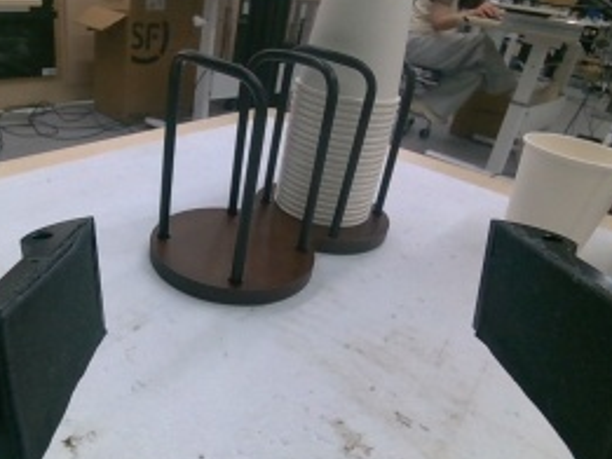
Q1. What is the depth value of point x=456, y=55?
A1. 3.212 metres.

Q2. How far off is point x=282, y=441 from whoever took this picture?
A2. 0.211 metres.

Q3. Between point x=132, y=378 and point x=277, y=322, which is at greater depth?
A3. Point x=277, y=322.

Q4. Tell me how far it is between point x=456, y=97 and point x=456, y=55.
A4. 0.259 metres.

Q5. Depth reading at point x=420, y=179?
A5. 0.561 metres.

